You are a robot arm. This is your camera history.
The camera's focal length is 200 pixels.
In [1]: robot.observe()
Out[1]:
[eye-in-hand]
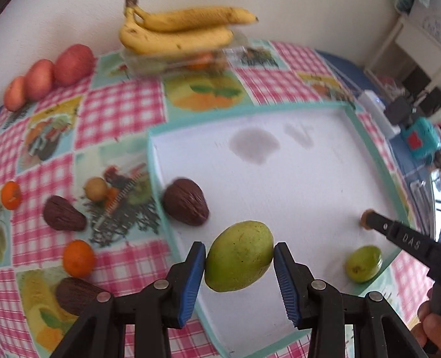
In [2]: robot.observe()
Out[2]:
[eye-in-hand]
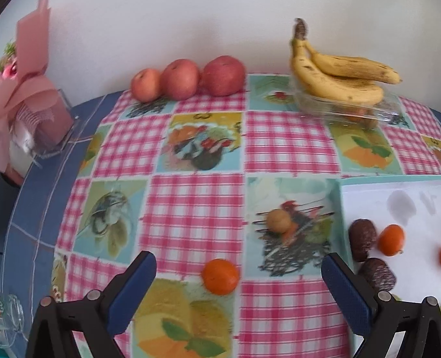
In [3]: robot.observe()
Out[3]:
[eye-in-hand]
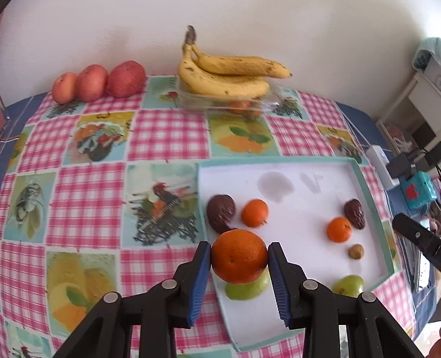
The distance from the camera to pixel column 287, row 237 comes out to 0.244 meters.
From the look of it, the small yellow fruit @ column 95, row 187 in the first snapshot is 0.164 meters from the camera.
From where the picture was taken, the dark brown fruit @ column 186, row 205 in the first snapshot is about 0.159 meters away.
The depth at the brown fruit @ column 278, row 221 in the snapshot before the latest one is 0.185 meters.
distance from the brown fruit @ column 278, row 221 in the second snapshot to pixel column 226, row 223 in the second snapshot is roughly 0.058 meters
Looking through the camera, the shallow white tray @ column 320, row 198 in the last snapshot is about 0.285 meters away.
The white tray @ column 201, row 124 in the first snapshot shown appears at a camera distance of 0.205 meters.
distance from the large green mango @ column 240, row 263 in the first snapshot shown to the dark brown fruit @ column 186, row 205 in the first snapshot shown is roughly 0.076 meters
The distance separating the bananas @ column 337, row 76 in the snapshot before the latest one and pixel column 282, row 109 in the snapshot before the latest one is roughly 0.111 meters.
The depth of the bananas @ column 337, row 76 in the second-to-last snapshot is 0.245 meters.
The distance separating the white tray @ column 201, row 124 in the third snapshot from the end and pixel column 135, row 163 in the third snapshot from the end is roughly 0.082 meters.
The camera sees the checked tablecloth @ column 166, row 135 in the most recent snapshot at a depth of 0.298 meters.
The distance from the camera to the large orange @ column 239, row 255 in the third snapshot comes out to 0.104 meters.
